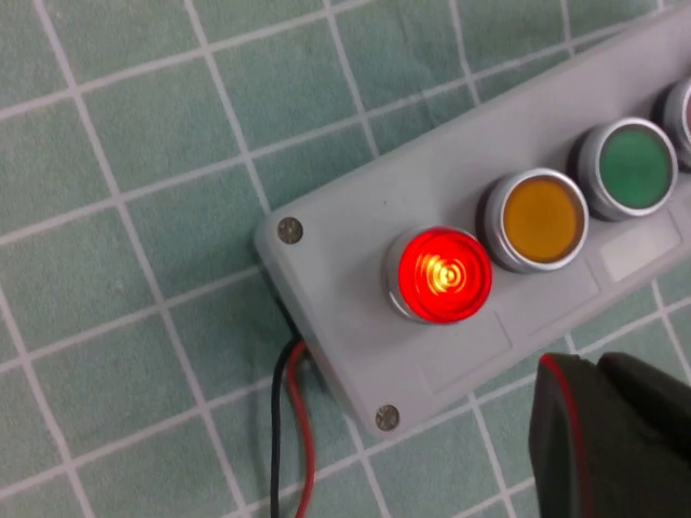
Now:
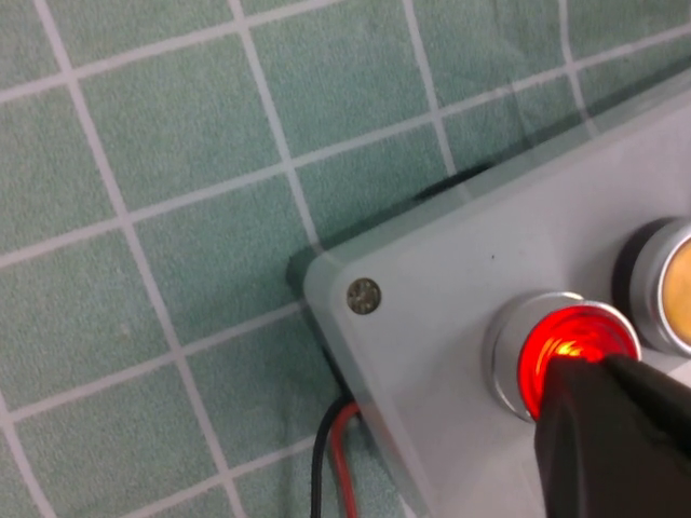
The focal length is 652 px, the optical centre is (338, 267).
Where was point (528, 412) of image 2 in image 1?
[411, 308]
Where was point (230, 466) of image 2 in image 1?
[207, 399]
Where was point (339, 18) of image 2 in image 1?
[283, 44]
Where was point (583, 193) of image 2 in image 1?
[450, 156]
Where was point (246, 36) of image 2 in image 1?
[210, 58]
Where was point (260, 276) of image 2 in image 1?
[226, 244]
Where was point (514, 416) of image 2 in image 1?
[407, 319]
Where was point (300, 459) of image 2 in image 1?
[264, 394]
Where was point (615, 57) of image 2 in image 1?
[505, 70]
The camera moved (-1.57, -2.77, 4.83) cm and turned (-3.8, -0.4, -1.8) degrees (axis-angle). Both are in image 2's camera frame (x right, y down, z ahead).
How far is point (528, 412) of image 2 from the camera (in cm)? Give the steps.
In image 1: (411, 308)
Lens distortion: small
Without the rotation = (411, 308) rotated by (3.8, 0.4, 1.8) degrees = (415, 267)
Disparity in y = 267 - 412 = -145 px
Pixels from centre = 267 - 267 = 0 px
Depth = (focal length × move down - pixels from centre × move ahead) / disparity = (652 × (-2.77) - 0 × 4.83) / (-145) = (-1806.04 - 0) / (-145) = -1806.04 / (-145) = 12.5 cm
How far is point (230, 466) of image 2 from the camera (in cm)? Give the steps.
In image 1: (207, 399)
Lens distortion: small
Without the rotation = (207, 399) rotated by (3.8, 0.4, 1.8) degrees = (210, 350)
Disparity in y = 350 - 466 = -116 px
Pixels from centre = 350 - 267 = 83 px
Depth = (focal length × move down - pixels from centre × move ahead) / disparity = (652 × (-2.77) - 83 × 4.83) / (-116) = (-1806.04 - 400.89) / (-116) = -2206.93 / (-116) = 19.0 cm
